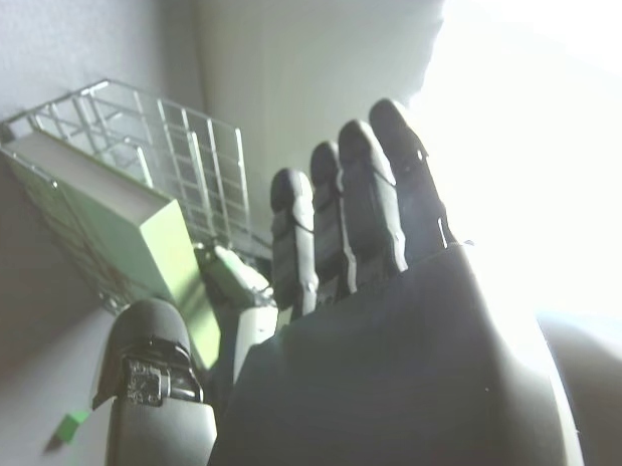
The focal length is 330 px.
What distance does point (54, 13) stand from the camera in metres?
0.254

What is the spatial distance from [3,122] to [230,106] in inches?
9.27

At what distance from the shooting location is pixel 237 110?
17.15 inches

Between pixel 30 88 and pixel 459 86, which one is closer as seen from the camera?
pixel 30 88

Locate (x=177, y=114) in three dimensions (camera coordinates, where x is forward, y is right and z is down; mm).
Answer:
(394, -156, -139)

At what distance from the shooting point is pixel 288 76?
0.392 meters

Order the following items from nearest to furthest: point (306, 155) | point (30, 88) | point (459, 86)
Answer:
point (30, 88), point (459, 86), point (306, 155)

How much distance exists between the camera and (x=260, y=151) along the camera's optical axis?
46.8 cm

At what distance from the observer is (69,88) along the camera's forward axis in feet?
0.943

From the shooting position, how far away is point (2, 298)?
301 millimetres

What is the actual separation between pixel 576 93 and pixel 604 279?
0.324 meters

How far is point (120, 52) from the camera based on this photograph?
31.2 cm

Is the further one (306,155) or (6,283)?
(306,155)

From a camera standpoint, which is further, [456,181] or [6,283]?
[456,181]

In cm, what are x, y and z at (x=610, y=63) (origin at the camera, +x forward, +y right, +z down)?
(30.2, 29.4, -16.7)

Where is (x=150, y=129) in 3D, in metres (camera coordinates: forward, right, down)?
(0.371, -0.177, -0.115)

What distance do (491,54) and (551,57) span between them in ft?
0.186

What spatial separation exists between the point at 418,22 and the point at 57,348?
1.706 ft

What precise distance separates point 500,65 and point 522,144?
9.6 cm

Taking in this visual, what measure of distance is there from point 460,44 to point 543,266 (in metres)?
0.360

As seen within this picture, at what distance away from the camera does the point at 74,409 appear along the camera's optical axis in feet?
1.380

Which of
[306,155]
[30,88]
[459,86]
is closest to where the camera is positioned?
[30,88]

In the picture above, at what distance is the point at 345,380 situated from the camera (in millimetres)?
71
